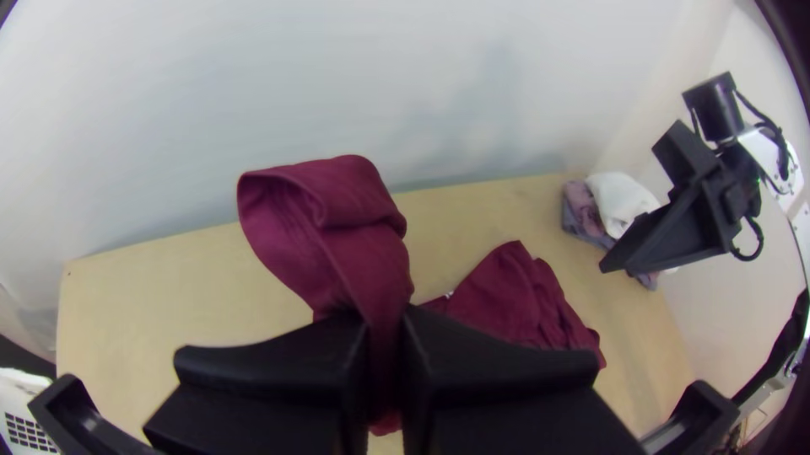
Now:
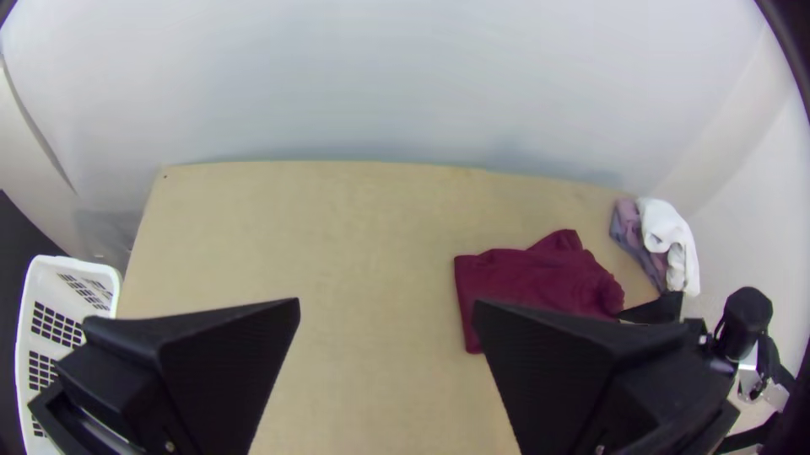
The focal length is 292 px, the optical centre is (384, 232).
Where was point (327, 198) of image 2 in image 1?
[214, 274]
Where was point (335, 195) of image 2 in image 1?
[221, 268]
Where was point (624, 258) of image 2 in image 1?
[586, 250]
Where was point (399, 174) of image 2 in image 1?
hidden
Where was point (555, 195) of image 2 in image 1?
[489, 201]
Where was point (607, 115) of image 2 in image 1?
[534, 92]
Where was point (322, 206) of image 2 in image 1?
[210, 285]
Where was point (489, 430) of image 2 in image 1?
out of view
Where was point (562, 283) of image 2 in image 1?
[513, 316]
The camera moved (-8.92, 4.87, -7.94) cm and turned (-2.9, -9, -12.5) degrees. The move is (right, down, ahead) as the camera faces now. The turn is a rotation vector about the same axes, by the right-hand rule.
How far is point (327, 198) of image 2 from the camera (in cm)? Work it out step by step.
In image 1: (214, 274)
Lens distortion: too large to triangulate
Depth by eye ≈ 46.2 cm
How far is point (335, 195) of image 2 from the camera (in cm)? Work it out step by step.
In image 1: (221, 268)
Lens distortion: too large to triangulate
Depth by eye ≈ 46.6 cm
